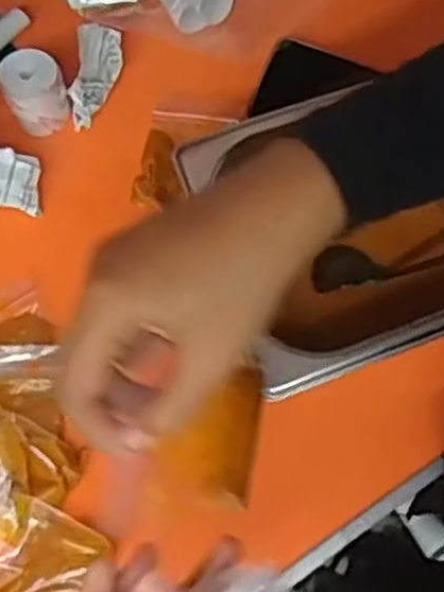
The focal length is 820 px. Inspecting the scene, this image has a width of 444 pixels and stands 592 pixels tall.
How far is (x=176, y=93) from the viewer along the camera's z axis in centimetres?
60.3

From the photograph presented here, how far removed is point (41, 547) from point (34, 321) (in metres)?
0.14

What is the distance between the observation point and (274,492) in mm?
534

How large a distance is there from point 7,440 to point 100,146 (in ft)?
0.72

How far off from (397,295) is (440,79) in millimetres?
173

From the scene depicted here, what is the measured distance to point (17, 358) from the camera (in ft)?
1.78

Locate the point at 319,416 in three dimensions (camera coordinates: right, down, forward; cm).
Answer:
(6.3, 7.5, 54.1)

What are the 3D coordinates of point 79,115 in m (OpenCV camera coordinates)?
(-0.104, -0.133, 0.593)

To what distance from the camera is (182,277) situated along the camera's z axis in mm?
320

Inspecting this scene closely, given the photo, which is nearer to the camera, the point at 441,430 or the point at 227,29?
the point at 441,430

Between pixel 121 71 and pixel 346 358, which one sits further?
pixel 121 71

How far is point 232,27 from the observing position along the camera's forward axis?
1.983 feet

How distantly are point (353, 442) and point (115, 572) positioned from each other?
0.21 metres

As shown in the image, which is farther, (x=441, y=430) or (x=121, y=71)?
(x=121, y=71)

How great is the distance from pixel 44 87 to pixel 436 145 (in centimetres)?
28.3

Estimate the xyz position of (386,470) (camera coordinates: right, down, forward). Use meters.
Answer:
(0.104, 0.107, 0.532)

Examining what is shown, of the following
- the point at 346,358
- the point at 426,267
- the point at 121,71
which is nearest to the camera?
the point at 346,358

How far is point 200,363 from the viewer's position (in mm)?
327

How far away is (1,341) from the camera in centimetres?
56.0

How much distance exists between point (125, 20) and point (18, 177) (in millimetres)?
140

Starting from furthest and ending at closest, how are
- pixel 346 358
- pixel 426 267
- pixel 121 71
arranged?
pixel 121 71 > pixel 426 267 > pixel 346 358

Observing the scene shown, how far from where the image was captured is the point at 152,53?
595 millimetres

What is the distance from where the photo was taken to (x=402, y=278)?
50.9 cm
